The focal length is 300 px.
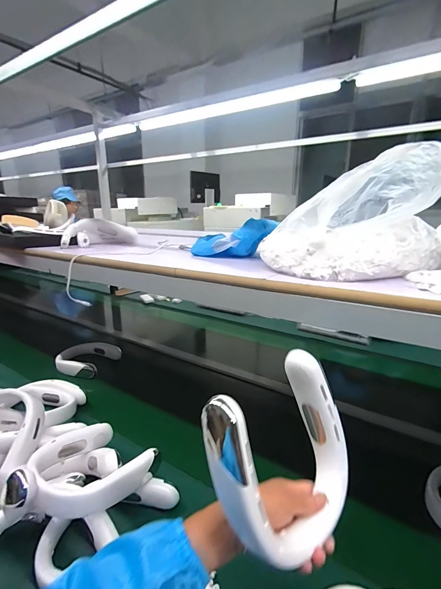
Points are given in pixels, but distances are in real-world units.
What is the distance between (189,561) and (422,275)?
44.8 cm

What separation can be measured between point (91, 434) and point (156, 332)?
1.844 meters

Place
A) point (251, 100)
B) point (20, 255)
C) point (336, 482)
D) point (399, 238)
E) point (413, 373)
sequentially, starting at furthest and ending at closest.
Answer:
point (251, 100), point (413, 373), point (20, 255), point (399, 238), point (336, 482)

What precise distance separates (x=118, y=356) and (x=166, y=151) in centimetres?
124.5

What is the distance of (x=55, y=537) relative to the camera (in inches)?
19.35

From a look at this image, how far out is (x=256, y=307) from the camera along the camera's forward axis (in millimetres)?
1732

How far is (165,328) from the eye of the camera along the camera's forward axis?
8.133 feet

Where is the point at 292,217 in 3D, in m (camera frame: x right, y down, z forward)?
(0.130, -0.139, 0.537)

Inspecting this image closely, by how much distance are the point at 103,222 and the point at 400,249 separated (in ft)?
2.626

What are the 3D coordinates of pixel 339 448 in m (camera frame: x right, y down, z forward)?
(0.159, 0.207, 0.400)

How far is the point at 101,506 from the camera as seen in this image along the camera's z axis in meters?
0.482

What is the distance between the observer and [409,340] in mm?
1333

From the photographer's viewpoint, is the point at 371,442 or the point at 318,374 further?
the point at 371,442

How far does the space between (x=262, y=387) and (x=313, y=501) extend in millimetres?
686

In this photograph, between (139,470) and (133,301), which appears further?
(133,301)

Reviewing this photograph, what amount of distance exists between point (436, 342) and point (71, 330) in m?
2.027

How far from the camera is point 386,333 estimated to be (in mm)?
1397

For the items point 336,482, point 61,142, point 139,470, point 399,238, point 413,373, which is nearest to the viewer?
point 336,482

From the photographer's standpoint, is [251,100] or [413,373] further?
[251,100]

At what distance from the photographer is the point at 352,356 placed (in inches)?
54.44

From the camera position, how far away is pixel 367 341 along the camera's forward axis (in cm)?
138.1

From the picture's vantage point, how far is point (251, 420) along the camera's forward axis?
39.79 inches

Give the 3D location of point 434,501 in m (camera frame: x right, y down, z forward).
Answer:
(0.422, 0.408, 0.587)
